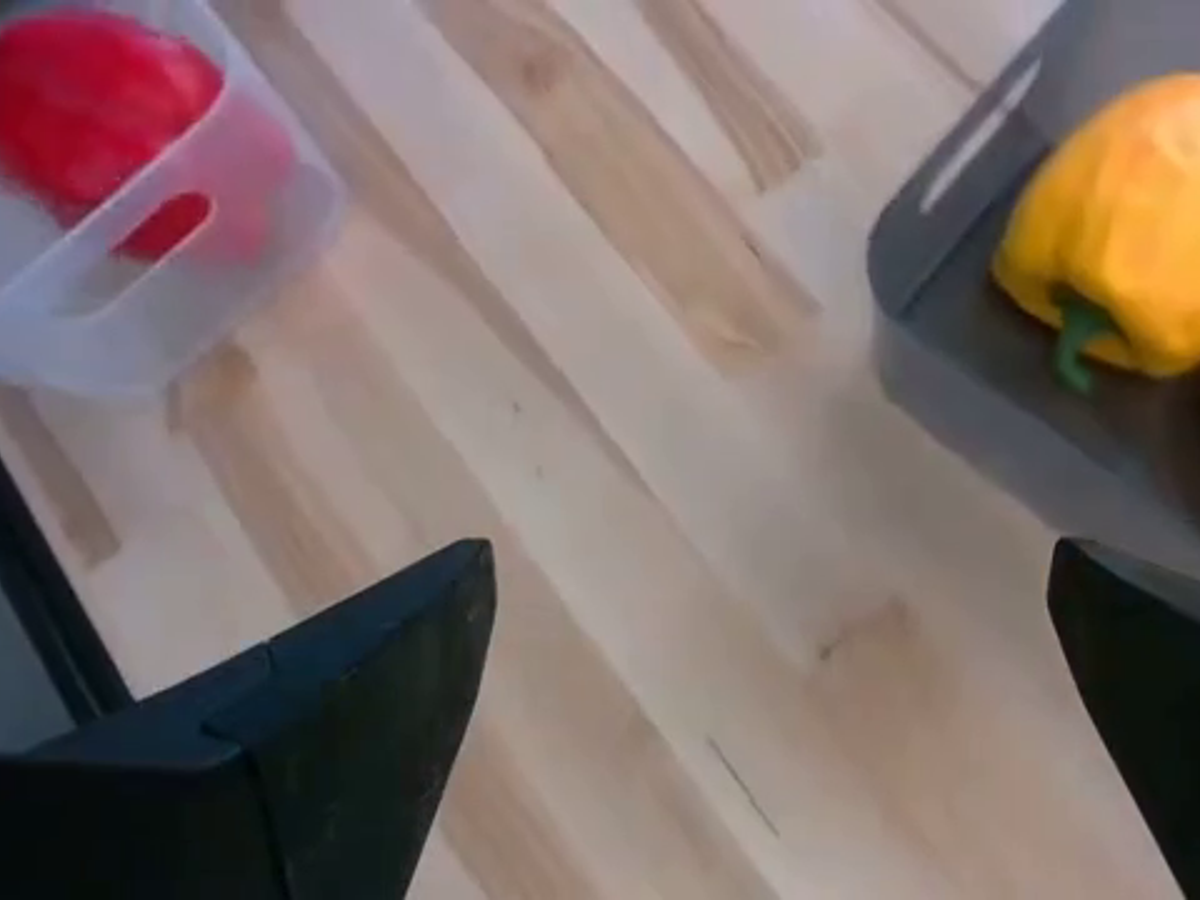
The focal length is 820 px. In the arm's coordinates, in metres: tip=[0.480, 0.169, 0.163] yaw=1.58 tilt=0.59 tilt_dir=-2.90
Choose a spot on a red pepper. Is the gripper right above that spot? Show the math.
Red pepper: at (101, 86)
Spot straight below the gripper: (824, 613)
Error right in the image ≈ -0.218 m
Error up in the image ≈ 0.157 m
Image right, in the arm's axes = (cos(yaw), sin(yaw)) = (cos(1.58), sin(1.58)) = (-0.009, 1.000)
Image up, in the arm's axes = (-sin(yaw), cos(yaw)) = (-1.000, -0.009)
Move = error right · image right + error up · image up = -0.218 · (-0.009, 1.000) + 0.157 · (-1.000, -0.009) = (-0.155, -0.219) m
Target = tip + move = (0.480, 0.169) + (-0.155, -0.219) = (0.325, -0.050) m
Distance to move = √((-0.155)² + (-0.219)²) = 0.268 m
Lined up (within 0.02 m)? 0.268 ≥ 0.02, so no
